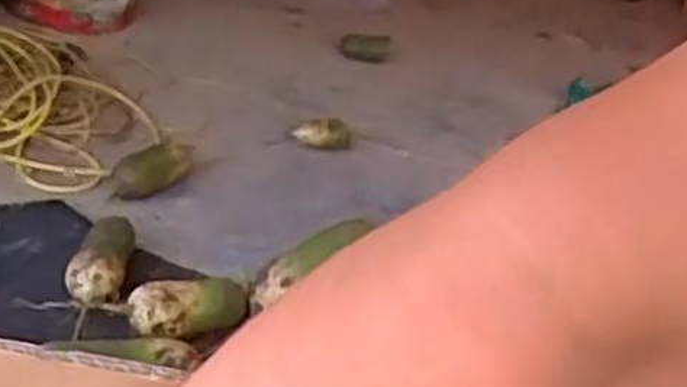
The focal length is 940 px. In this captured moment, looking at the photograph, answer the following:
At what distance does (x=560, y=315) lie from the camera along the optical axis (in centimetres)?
20.6

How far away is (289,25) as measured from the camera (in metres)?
1.73

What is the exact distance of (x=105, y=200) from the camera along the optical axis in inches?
48.50

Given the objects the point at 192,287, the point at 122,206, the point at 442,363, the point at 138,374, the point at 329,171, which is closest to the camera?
the point at 442,363

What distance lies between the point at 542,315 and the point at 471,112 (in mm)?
1432

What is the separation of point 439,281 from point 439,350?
1.5cm

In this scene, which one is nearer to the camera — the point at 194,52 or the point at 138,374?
the point at 138,374

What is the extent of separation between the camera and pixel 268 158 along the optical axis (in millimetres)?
1418

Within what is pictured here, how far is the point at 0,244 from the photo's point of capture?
1.14 meters

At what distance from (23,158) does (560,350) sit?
1.18m

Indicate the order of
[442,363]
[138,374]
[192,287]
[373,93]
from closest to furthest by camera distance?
1. [442,363]
2. [138,374]
3. [192,287]
4. [373,93]

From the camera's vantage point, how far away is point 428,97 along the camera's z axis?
5.414 ft

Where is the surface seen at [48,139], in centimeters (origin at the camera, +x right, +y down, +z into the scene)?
(-41.8, -7.6, 132.2)

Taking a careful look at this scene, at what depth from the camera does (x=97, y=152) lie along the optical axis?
4.343ft

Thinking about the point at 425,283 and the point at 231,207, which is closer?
the point at 425,283

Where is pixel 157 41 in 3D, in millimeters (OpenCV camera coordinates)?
(-328, -268, 1638)

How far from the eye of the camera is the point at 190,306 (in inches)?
41.13

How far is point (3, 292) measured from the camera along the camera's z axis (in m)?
1.08

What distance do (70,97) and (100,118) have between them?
5.5 centimetres

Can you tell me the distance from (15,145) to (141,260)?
1.008 ft

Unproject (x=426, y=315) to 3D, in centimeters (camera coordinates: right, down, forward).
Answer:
(1.9, 2.7, 21.4)

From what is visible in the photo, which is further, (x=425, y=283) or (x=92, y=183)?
(x=92, y=183)

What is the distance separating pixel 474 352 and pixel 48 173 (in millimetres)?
1132
